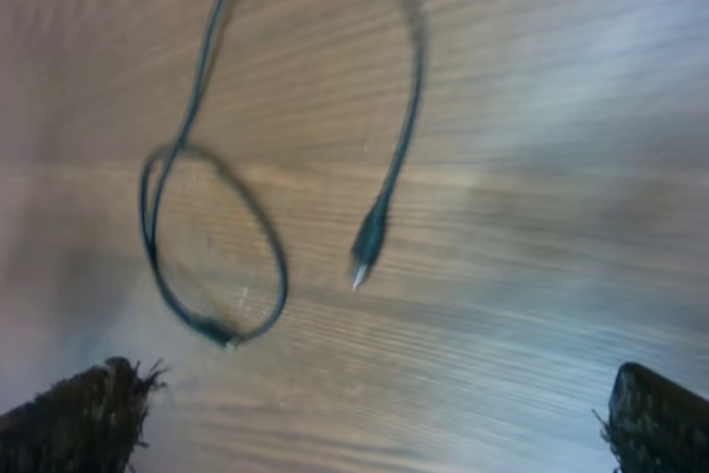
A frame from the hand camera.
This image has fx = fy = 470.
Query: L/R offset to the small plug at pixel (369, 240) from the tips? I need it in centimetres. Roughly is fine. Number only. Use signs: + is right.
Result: -1
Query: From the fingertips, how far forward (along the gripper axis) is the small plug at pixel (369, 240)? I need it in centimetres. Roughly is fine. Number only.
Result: 16
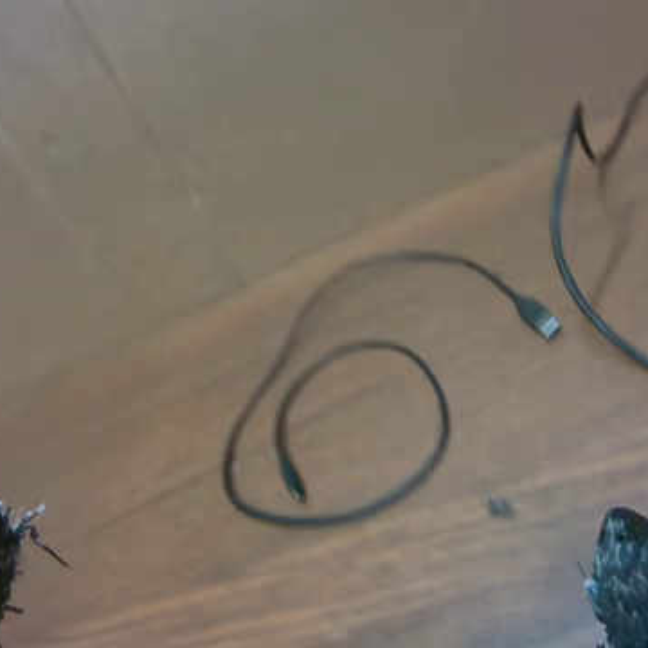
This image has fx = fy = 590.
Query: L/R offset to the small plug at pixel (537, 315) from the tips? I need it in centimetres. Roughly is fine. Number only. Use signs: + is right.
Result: 14
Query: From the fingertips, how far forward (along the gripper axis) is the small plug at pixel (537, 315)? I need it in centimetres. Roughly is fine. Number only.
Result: 27
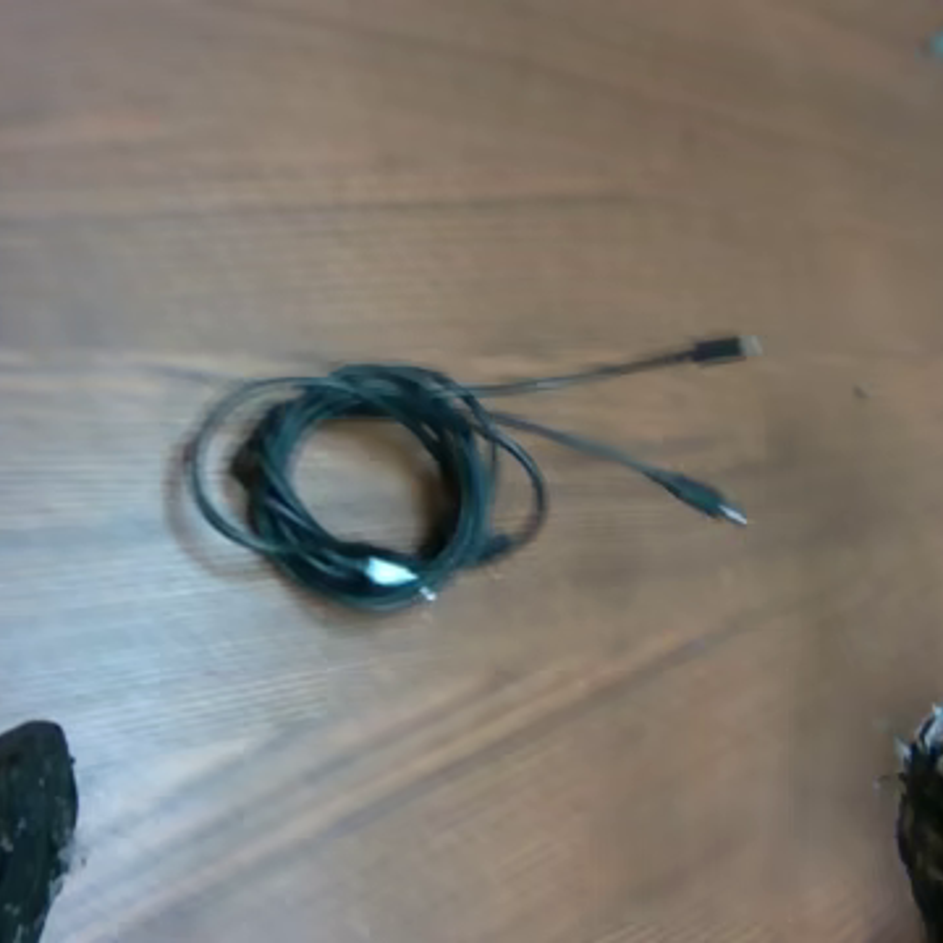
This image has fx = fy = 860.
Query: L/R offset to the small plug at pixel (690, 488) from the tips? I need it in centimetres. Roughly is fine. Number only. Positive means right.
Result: 11
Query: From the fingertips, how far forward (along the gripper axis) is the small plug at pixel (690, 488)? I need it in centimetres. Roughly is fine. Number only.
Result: 38
